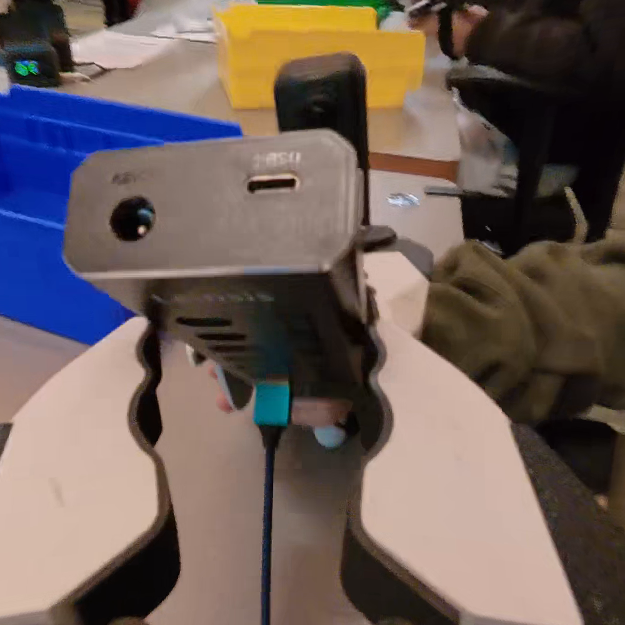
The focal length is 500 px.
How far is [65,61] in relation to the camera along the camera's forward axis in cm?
83.6

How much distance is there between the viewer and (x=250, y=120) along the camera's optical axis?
2.414 feet

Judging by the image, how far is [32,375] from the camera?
32.0cm

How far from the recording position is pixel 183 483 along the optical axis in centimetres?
26.7

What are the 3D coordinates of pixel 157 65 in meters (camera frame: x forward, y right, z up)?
(0.942, -0.290, 0.440)

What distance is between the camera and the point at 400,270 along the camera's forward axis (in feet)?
0.69

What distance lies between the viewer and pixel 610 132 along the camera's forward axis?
3.267 ft

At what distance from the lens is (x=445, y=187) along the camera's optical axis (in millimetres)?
618

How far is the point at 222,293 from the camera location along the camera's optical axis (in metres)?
0.09

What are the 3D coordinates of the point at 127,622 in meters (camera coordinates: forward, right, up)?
(0.054, -0.022, -0.037)

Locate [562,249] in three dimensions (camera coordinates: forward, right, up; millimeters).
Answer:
(369, 167, 39)

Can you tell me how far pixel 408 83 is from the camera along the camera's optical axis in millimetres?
797
